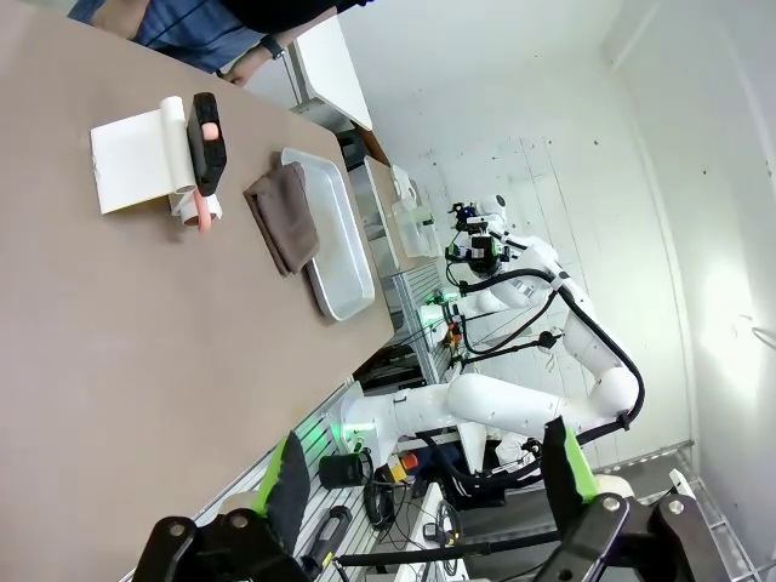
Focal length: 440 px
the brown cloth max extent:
177 millimetres
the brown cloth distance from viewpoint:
754 millimetres
